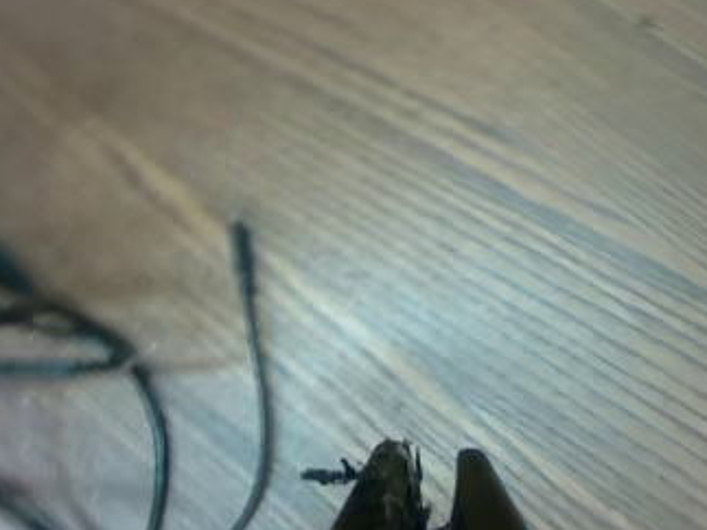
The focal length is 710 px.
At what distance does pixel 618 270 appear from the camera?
340 mm

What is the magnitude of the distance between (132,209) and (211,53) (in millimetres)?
89

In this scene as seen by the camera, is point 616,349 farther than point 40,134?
No

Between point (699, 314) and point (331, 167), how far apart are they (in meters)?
0.197

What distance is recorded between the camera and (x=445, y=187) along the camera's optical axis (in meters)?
0.353

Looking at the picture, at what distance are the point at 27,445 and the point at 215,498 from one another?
0.292 feet

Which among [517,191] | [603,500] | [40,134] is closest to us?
[603,500]

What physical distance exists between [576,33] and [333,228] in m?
0.166

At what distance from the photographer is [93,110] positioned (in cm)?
37.3

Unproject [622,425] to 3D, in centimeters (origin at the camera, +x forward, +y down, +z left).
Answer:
(32.8, 7.6, -12.8)

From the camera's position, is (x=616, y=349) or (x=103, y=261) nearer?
(x=616, y=349)

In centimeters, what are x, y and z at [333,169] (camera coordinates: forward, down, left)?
(35.9, -4.8, 0.9)

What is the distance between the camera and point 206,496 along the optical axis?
0.338m

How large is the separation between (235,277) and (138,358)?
0.057 metres

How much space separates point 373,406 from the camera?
0.339 m

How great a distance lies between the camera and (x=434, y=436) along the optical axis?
33.4 centimetres

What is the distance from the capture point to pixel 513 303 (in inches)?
13.43

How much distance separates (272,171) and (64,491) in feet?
0.567

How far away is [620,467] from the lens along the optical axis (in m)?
0.325

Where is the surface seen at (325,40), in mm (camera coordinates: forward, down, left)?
(371, -118, 14)

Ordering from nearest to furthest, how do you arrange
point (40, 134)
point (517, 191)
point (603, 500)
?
point (603, 500) < point (517, 191) < point (40, 134)

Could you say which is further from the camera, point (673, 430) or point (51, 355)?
point (51, 355)

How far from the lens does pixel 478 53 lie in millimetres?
364
